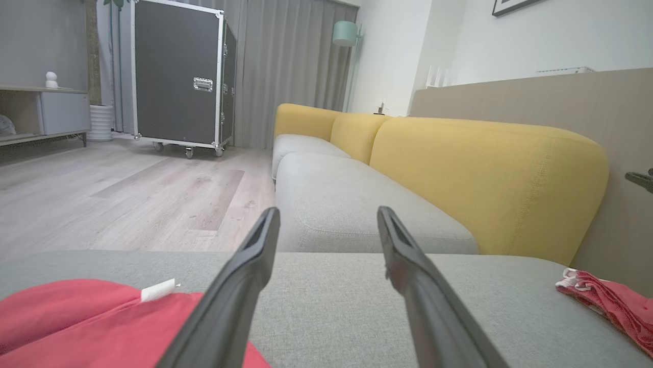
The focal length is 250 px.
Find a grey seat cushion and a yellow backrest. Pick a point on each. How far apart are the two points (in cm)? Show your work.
Grey seat cushion: pixel (334, 190), depth ≈ 82.8 cm
Yellow backrest: pixel (513, 177), depth ≈ 69.8 cm
Difference across the image ≈ 50.8 cm
Depth difference = 82.8 - 69.8 = 13.0 cm
Straight-line distance = sqrt(difference across the image^2 + depth difference^2) = sqrt(50.8^2 + 13.0^2) = 52.4 cm
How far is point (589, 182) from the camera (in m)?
0.664
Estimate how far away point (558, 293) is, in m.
0.407
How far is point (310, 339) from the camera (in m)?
0.248
